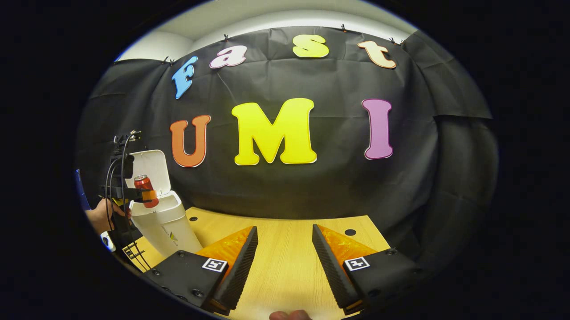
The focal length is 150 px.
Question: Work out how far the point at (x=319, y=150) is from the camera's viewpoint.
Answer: 59 cm.

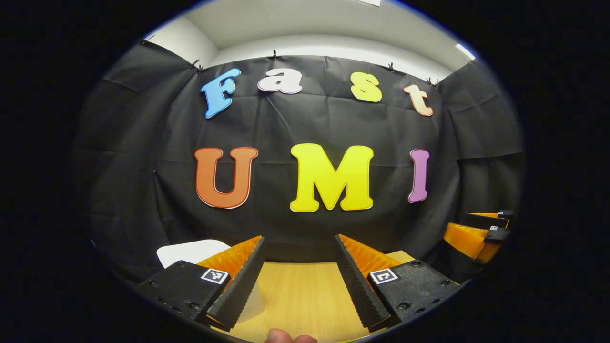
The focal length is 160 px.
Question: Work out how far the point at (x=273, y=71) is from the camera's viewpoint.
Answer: 63 cm.

